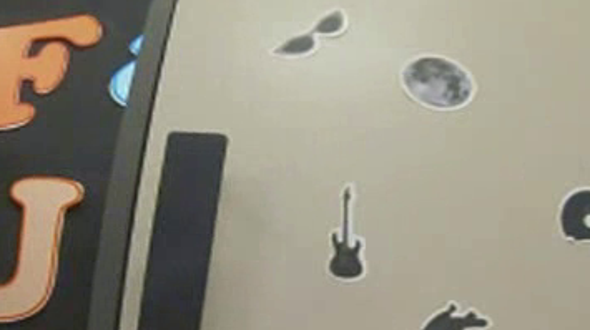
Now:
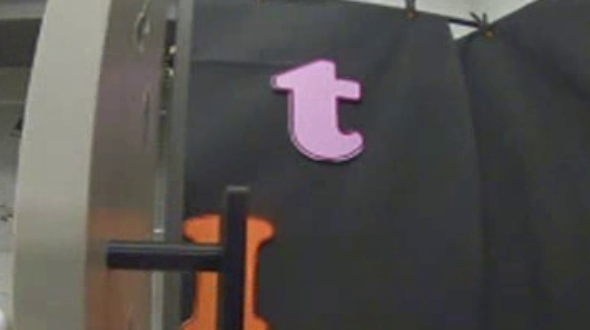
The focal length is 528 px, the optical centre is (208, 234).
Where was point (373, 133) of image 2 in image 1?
out of view
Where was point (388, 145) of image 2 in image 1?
out of view
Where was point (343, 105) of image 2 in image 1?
out of view
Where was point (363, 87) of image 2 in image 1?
out of view
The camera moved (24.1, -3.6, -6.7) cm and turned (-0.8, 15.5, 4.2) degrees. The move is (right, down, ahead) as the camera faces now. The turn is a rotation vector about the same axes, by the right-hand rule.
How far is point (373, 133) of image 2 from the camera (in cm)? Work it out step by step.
Match in image 1: out of view, so can't triangulate
Depth ≈ 107.0 cm
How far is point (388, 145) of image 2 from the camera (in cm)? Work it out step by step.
Match in image 1: out of view, so can't triangulate
Depth ≈ 106.9 cm
